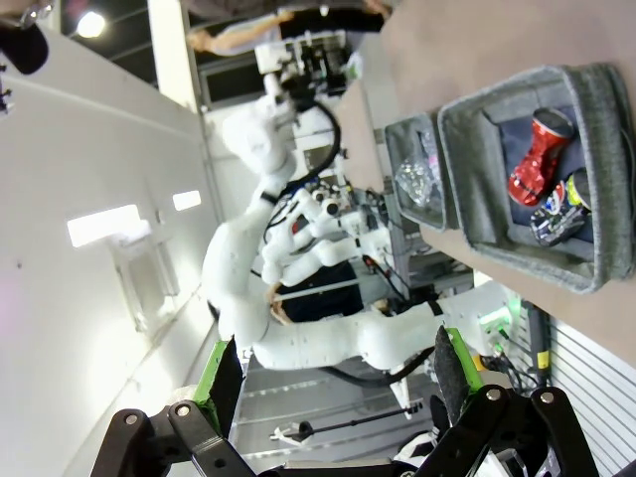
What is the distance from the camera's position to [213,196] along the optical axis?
18.758 ft

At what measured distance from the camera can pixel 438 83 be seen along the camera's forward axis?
643 mm

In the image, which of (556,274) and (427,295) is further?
(427,295)

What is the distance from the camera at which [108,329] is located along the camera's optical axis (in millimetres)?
2125

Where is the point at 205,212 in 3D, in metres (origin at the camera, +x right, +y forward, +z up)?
(-1.585, 5.017, 0.485)

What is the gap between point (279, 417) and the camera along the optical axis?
365.2 cm

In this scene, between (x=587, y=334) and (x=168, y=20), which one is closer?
(x=587, y=334)

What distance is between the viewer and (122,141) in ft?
9.510

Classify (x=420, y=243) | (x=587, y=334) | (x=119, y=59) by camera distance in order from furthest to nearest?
1. (x=119, y=59)
2. (x=420, y=243)
3. (x=587, y=334)

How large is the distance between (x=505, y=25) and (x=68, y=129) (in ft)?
8.678

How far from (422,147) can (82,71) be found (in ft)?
9.194

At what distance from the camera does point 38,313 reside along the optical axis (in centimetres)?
148.8

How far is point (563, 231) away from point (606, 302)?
0.107m

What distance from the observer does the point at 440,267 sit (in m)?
2.078

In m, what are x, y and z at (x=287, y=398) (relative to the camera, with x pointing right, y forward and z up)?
(-0.329, 3.929, -1.757)

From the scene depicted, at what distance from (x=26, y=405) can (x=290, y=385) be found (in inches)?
129.29

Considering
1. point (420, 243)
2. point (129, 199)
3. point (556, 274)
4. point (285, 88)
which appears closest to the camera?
point (556, 274)

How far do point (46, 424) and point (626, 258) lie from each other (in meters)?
2.107

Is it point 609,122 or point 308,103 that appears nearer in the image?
point 609,122

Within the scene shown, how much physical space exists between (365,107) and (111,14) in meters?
5.797

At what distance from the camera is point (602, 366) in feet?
1.569

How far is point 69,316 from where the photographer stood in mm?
1747

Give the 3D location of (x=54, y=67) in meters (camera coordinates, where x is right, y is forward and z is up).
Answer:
(-1.829, 1.835, 1.250)
